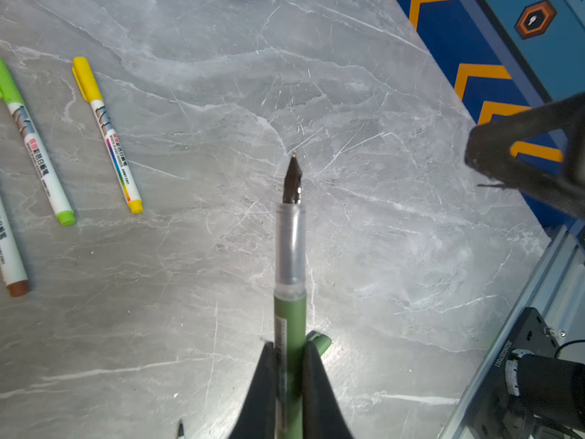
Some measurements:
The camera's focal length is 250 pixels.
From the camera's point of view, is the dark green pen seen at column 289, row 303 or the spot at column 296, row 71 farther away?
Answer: The spot at column 296, row 71 is deeper.
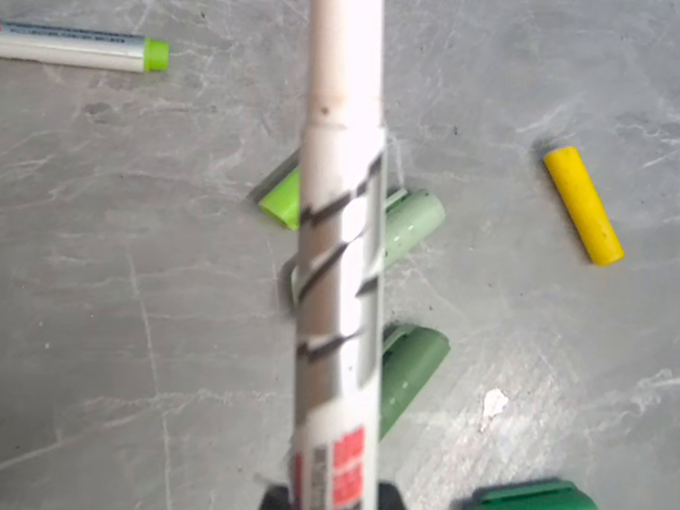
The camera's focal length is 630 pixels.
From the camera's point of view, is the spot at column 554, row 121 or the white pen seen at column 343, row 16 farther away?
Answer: The spot at column 554, row 121 is deeper.
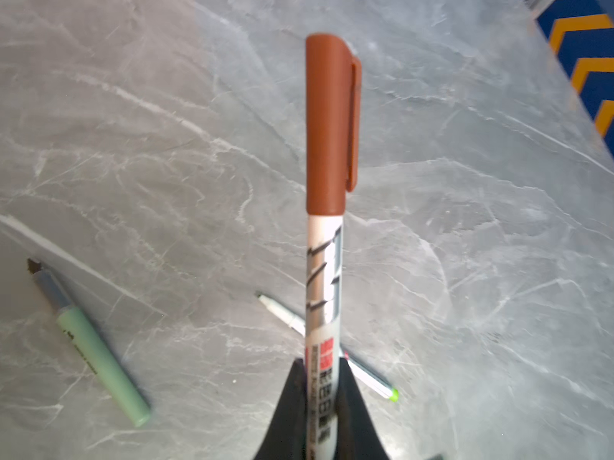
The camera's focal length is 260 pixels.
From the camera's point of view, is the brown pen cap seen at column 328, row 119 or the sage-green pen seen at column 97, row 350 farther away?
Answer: The sage-green pen is deeper.
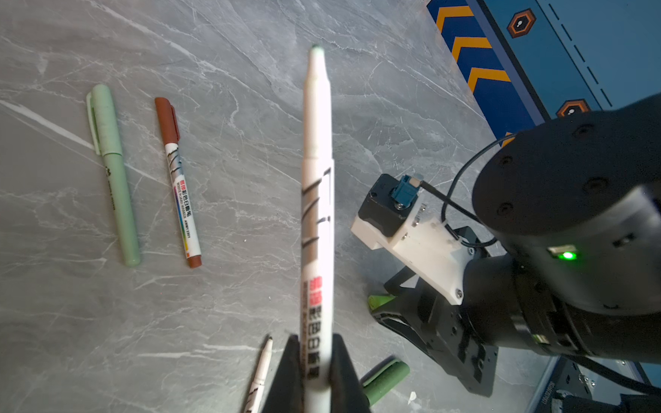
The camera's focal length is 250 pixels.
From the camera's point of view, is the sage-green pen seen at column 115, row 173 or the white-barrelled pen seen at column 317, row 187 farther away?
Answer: The sage-green pen is deeper.
